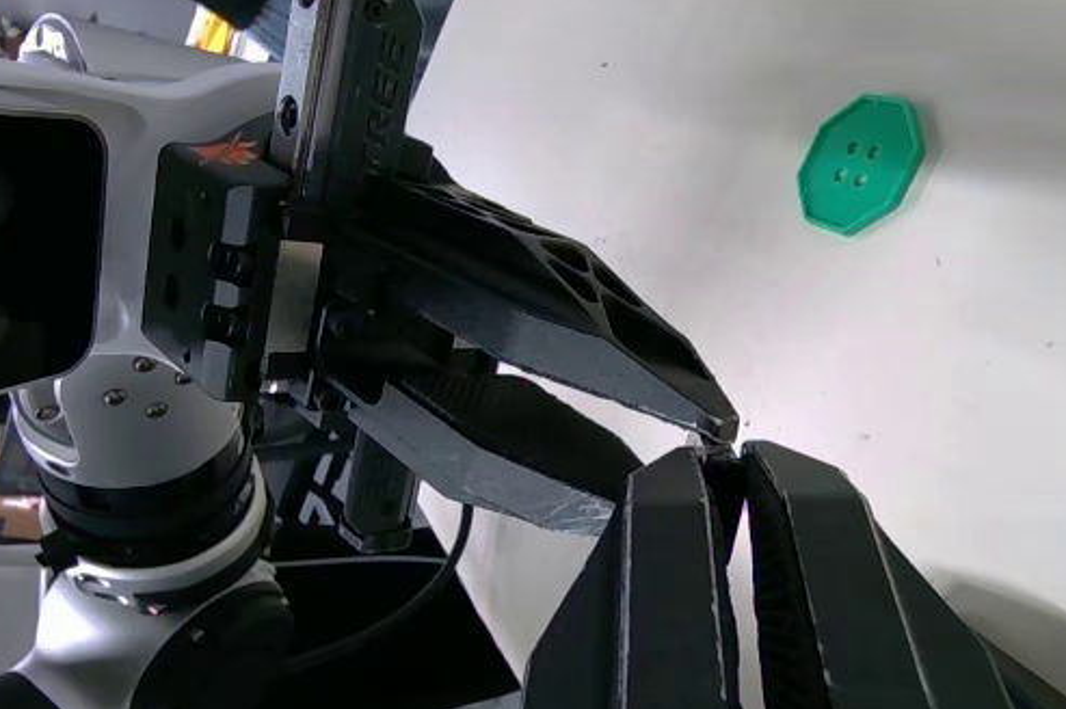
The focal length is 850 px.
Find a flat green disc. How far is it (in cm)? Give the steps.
Pixel: (861, 163)
Edge pixels: (829, 230), (896, 96)
Size in the image = sqrt((896 - 829)^2 + (230 - 96)^2) = 150 px
Physical size: about 4.5 cm
Depth = focal length * physical size / size in the image = 850 * 4.5 / 150 = 25.5 cm
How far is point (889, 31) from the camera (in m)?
0.280
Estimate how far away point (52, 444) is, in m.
0.232
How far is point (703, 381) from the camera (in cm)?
11.5
